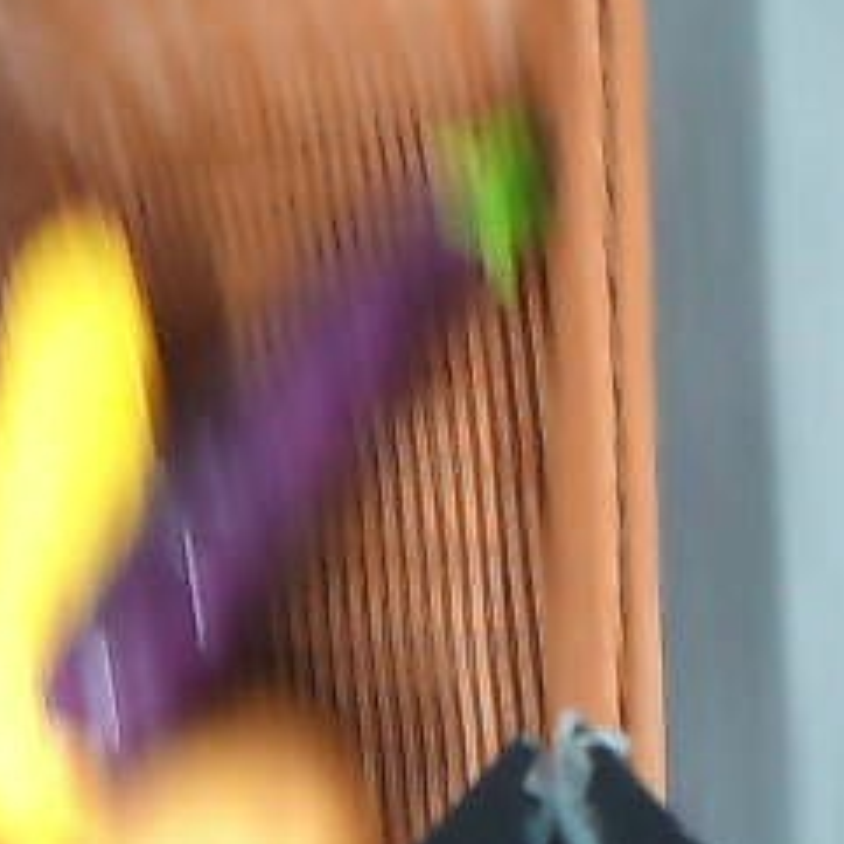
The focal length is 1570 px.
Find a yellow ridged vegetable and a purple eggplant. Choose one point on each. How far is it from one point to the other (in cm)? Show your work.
Yellow ridged vegetable: at (68, 393), depth ≈ 35.2 cm
Purple eggplant: at (246, 481), depth ≈ 32.4 cm
Gap in the image plane ≈ 4.9 cm
Depth gap = 35.2 - 32.4 = 2.8 cm
Distance = √(gap in the image plane² + depth gap²) = √(4.9² + 2.8²) = 5.6 cm
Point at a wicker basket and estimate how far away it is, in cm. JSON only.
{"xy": [208, 43], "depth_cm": 38.5}
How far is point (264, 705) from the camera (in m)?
0.345
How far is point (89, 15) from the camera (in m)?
0.374
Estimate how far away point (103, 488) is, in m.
0.346
